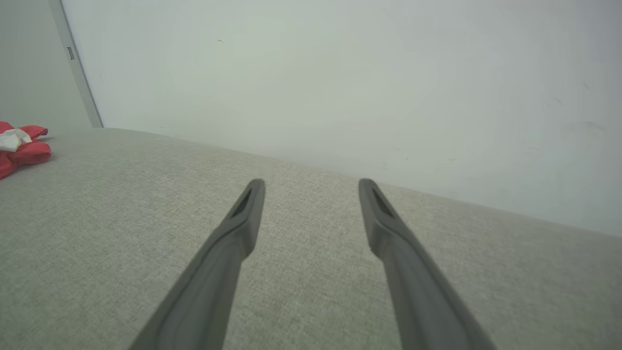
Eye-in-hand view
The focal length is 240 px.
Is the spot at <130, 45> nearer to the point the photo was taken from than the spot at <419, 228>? No.
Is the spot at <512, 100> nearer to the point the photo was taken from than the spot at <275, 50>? Yes.
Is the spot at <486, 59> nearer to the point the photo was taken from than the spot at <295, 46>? Yes.
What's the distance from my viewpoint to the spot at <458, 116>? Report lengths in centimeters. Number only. 37.8
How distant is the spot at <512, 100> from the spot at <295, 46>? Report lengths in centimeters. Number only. 36.6
